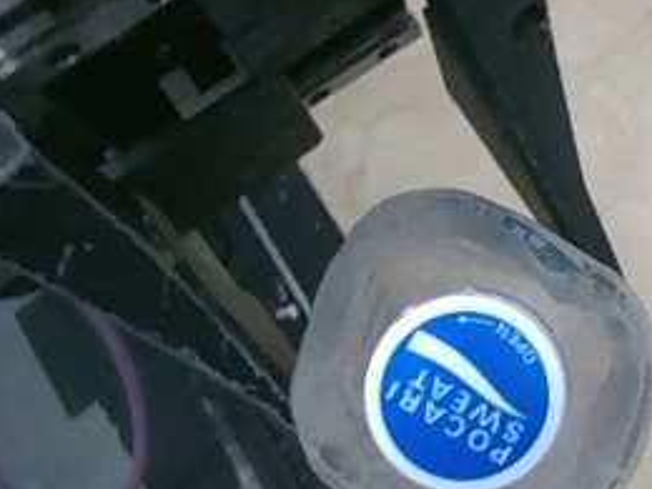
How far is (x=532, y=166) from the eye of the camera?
23.0 cm

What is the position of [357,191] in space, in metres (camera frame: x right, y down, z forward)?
(0.017, -0.025, 0.541)

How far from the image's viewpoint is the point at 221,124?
0.25 metres

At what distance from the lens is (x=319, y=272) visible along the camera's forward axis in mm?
537

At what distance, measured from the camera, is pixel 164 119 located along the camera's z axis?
0.24 meters

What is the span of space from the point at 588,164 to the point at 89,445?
282 millimetres

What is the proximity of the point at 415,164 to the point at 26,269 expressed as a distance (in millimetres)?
340

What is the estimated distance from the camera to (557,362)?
6.14 inches

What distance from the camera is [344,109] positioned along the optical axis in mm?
554

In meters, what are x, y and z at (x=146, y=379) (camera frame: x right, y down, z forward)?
(-0.085, 0.067, 0.561)

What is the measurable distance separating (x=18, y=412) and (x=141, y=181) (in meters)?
0.38

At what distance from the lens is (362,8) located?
23.2 cm

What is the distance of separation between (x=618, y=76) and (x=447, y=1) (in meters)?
0.31

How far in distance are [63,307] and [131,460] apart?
8.9 centimetres

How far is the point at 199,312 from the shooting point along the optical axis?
0.744 feet

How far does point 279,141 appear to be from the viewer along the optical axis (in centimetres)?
26.7

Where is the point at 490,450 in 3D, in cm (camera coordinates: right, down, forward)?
(2.4, 3.0, 15.5)
